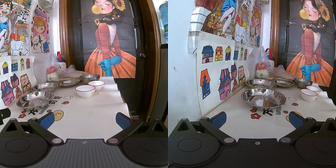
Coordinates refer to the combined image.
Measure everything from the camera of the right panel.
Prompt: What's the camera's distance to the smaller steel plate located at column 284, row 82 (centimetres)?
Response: 62.3 centimetres.

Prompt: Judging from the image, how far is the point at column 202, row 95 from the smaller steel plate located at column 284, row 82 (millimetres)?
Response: 519 millimetres.

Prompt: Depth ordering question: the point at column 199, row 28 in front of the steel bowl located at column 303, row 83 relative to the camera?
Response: Yep.

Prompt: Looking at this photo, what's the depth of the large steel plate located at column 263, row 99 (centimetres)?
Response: 39.6 centimetres.

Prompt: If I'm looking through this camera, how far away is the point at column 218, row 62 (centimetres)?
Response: 29.6 centimetres.

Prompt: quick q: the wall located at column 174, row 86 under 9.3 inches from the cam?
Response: Yep.

